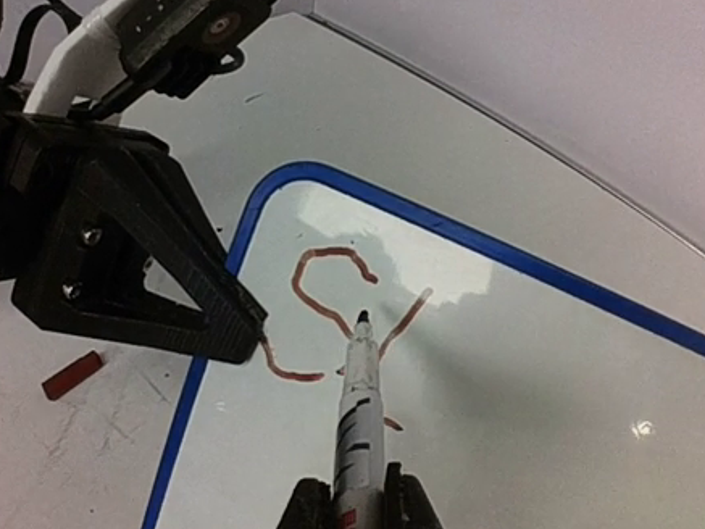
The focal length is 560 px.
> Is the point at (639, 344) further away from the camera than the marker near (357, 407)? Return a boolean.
true
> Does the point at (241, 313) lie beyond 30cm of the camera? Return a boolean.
false
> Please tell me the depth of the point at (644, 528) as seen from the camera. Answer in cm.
14.3cm
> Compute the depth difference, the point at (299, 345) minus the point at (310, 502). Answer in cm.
7.7cm
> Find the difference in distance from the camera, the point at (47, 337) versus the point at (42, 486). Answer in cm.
6.3cm
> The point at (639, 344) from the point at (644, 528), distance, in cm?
6.2cm
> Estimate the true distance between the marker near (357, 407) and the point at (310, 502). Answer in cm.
2.7cm
